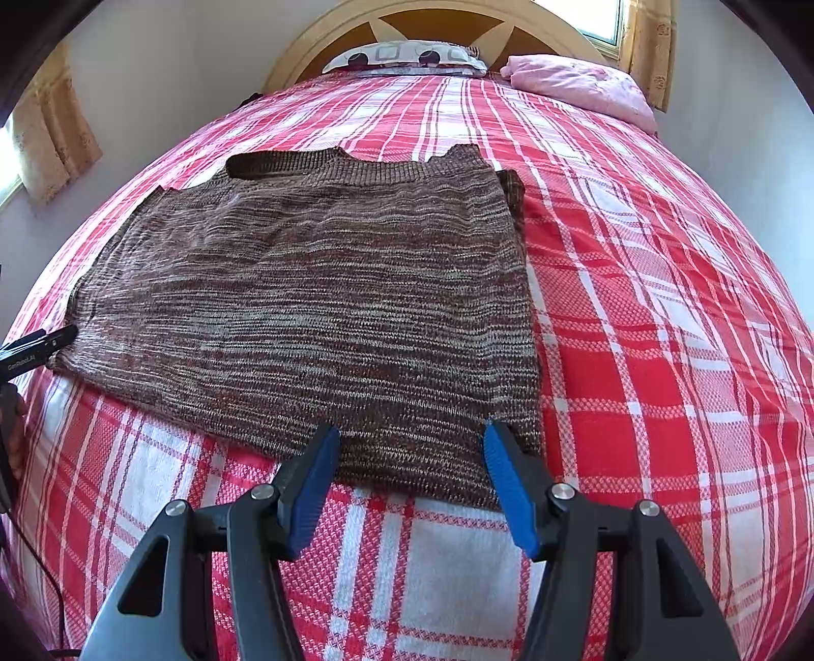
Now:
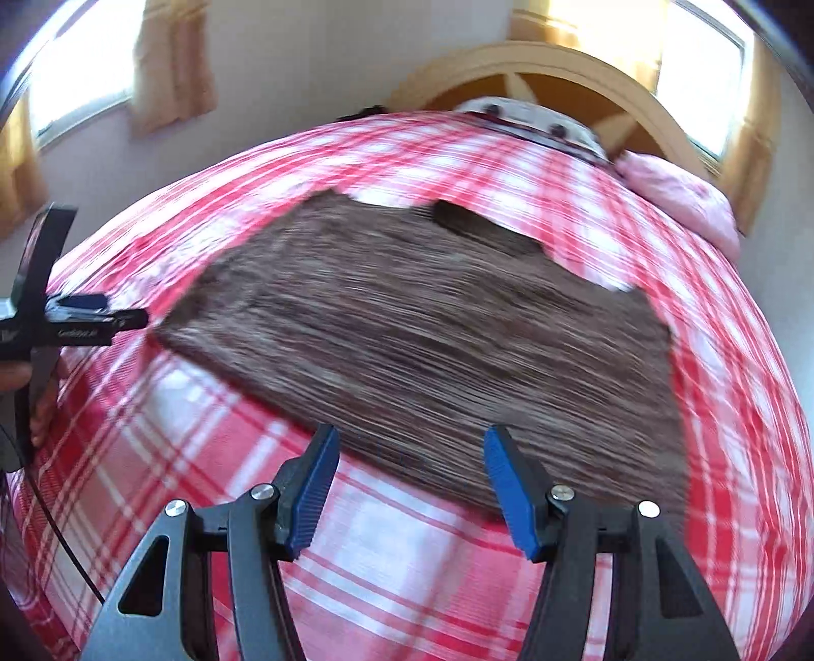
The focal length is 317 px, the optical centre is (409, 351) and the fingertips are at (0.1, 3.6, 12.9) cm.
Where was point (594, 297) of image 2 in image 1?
[400, 174]
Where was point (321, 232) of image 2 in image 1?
[141, 230]
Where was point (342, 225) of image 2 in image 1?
[157, 217]
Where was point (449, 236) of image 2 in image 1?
[240, 182]
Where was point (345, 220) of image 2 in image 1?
[160, 212]
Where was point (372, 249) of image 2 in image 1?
[174, 226]
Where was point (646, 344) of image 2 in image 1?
[471, 199]
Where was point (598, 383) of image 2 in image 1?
[380, 260]
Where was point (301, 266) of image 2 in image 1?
[122, 266]
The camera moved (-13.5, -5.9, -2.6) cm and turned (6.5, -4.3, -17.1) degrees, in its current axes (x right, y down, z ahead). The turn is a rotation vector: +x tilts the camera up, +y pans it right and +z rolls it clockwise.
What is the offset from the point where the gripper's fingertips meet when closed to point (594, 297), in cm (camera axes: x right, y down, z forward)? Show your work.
Match in image 1: (400, 174)
Lens distortion: too large to triangulate
Estimated depth ≈ 27.9 cm
Right of the camera ≈ 18.9 cm
Down from the camera ≈ -5.5 cm
Offset = (right, down, depth) − fingertips = (18.9, -5.5, 27.9) − (0.1, 3.6, 12.9) = (18.8, -9.1, 15.0) cm
Between the fingers? no
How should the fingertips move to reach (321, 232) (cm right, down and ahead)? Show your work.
Match in image 1: (141, 230)
Lens distortion: too large to triangulate
Estimated depth ≈ 28.6 cm
Right of the camera ≈ -8.6 cm
Down from the camera ≈ -11.6 cm
Offset = (right, down, depth) − fingertips = (-8.6, -11.6, 28.6) − (0.1, 3.6, 12.9) = (-8.7, -15.2, 15.7) cm
Between the fingers? no
